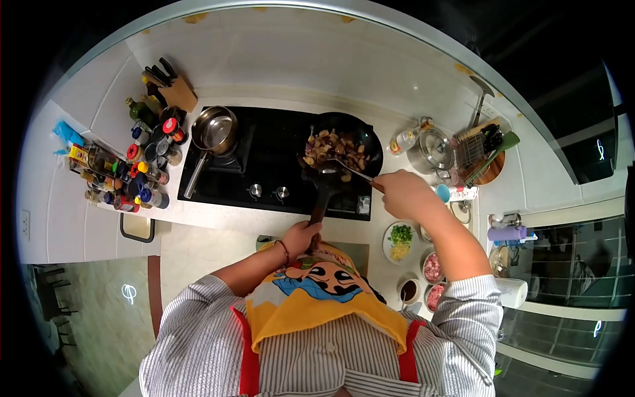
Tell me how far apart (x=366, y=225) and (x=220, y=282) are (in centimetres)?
60.1

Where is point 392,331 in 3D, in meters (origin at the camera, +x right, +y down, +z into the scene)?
(0.074, 0.141, 0.205)

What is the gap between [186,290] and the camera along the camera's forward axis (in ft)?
0.99

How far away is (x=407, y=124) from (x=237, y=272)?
96.6 cm

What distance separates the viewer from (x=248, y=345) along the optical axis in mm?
179

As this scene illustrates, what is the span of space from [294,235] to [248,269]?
0.13m

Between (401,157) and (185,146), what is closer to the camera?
(185,146)

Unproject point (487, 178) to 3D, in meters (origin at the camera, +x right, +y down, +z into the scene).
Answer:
(0.765, -0.168, 0.771)

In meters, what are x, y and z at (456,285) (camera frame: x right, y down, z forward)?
(0.235, 0.134, 0.309)

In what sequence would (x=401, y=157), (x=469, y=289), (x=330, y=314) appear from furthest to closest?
(x=401, y=157)
(x=469, y=289)
(x=330, y=314)

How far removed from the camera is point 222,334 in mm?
197

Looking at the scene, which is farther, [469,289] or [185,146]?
[185,146]

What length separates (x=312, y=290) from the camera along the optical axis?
30.5 centimetres

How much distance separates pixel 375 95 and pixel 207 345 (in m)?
1.02

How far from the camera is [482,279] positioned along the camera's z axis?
276mm

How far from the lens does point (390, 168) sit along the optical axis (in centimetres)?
89.3

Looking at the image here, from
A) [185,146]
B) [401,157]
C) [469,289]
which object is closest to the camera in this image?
[469,289]

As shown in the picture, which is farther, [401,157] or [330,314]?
[401,157]

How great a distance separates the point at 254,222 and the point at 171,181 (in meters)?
0.42

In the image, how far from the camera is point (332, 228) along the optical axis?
84.1cm

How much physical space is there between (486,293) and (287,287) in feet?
1.17

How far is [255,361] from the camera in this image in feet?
0.56

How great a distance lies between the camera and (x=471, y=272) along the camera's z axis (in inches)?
11.07
